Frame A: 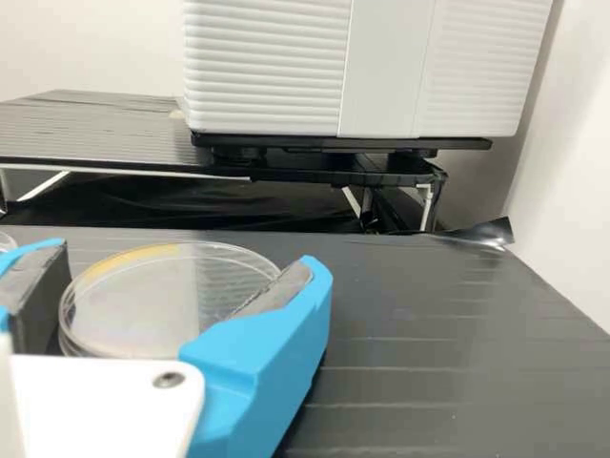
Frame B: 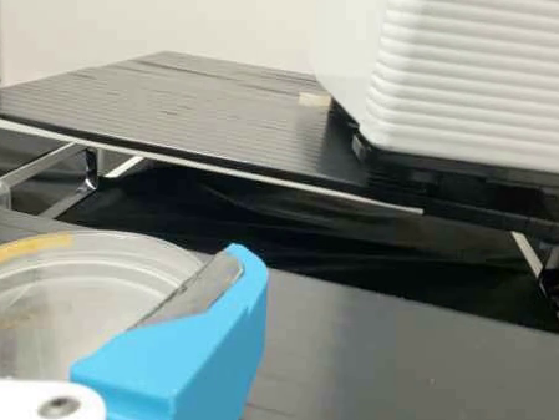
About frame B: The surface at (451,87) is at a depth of 13.0 in.
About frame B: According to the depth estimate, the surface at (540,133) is 13.4 in from the camera.
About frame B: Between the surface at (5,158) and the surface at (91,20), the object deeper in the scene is the surface at (91,20).
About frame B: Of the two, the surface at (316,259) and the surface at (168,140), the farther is the surface at (316,259).
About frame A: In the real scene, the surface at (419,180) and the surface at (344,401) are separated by 12.8 in, point to point.
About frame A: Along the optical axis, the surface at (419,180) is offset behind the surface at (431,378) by 10.9 in.
